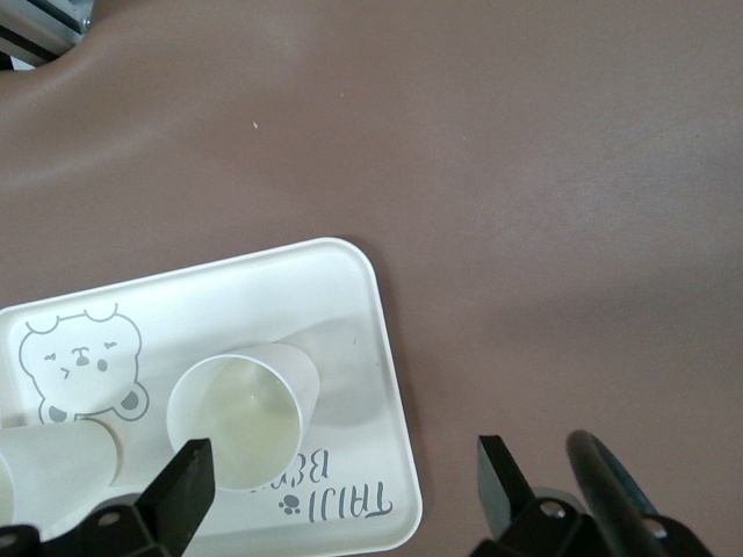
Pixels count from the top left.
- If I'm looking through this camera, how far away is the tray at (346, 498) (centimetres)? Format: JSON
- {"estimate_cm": 32.2}
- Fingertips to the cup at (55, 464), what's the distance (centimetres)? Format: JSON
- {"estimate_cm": 23.9}
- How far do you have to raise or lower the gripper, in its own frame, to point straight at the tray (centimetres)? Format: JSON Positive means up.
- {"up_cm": -11.5}
